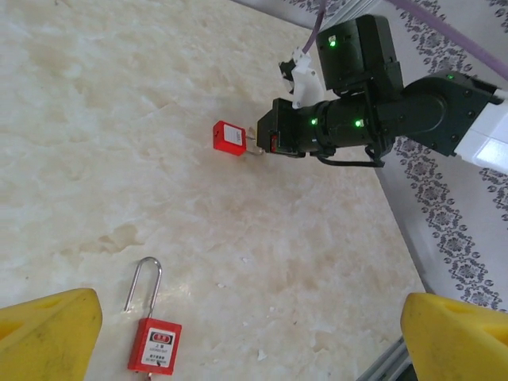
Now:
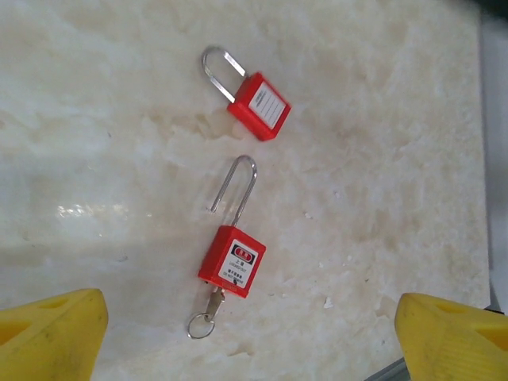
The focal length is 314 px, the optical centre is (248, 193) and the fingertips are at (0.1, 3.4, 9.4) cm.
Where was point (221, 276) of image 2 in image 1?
[144, 363]
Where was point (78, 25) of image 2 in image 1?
out of view
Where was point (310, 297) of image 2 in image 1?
[242, 355]
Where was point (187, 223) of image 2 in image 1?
[109, 327]
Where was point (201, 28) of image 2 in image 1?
[90, 172]
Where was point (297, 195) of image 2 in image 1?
[206, 272]
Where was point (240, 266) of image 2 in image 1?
[160, 349]
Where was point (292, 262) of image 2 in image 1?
[215, 329]
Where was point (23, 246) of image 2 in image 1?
out of view
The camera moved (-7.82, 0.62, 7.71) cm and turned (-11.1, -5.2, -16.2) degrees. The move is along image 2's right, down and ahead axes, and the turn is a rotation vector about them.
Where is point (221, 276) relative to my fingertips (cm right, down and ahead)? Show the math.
In image 1: (144, 363)
Lens distortion: small
Corrected for the turn = (144, 363) rotated by (11.1, 5.2, 16.2) degrees = (150, 261)
Parallax in x = 150 - 221 = -71 px
Pixels from centre = 150 - 248 = -98 px
Depth = (focal length · move right - pixels from centre · move ahead) / parallax = (314 · (-7.82) - (-98) · 7.71) / (-71) = (-2455.48 - (-755.58)) / (-71) = -1699.9 / (-71) = 23.9 cm
Right of the camera = (x - centre x) · depth / focal length = (221 - 248) · 23.9 / 314 = -2.1 cm
Down from the camera = (y - centre y) · depth / focal length = (276 - 193) · 23.9 / 314 = 6.3 cm
From the fingertips = (right, down, depth) - fingertips = (-2.1, 6.3, 23.9) - (0.1, 3.4, 9.4) = (-2.2, 2.9, 14.5) cm
Is that point where the fingertips would close? no
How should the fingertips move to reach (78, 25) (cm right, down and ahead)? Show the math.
In image 1: out of view, so can't triangulate
Depth by eye ≈ 20.1 cm
Right of the camera ≈ -11.1 cm
Down from the camera ≈ -10.9 cm
From the fingertips = (right, down, depth) - fingertips = (-11.1, -10.9, 20.1) - (0.1, 3.4, 9.4) = (-11.2, -14.3, 10.7) cm
Is that point where the fingertips would close? no
